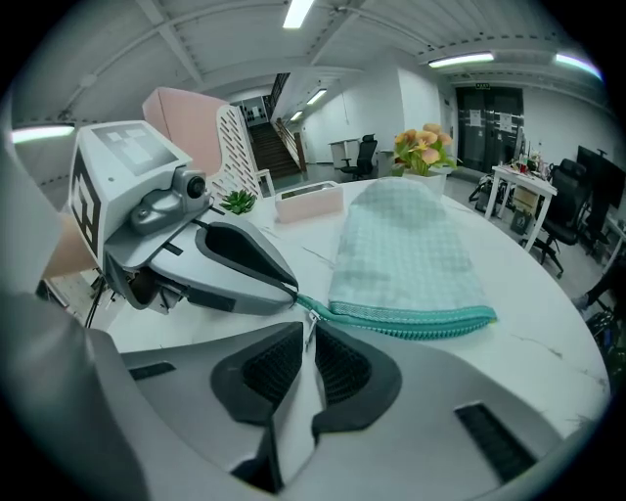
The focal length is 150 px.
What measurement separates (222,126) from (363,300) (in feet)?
1.472

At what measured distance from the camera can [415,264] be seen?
118 mm

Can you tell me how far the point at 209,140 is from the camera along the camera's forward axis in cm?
23.9

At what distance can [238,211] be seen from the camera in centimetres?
24.2

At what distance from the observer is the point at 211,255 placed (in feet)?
0.291

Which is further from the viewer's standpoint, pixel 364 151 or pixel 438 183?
pixel 364 151

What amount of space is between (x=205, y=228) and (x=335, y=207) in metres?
0.233

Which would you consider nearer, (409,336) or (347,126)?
(409,336)

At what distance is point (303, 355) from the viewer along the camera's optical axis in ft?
0.306

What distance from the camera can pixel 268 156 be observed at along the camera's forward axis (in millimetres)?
4086

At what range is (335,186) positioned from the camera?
0.910 feet

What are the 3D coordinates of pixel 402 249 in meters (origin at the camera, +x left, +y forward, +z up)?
(-0.092, 0.134, -0.001)

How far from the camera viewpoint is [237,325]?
12.3cm

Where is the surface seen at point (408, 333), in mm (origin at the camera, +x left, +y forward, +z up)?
(-67, 82, -58)

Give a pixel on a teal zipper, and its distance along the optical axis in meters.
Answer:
(420, 320), 0.082 meters

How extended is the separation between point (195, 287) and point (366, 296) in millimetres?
117

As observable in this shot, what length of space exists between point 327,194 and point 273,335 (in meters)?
0.252

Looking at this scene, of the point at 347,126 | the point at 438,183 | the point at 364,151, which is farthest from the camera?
the point at 347,126
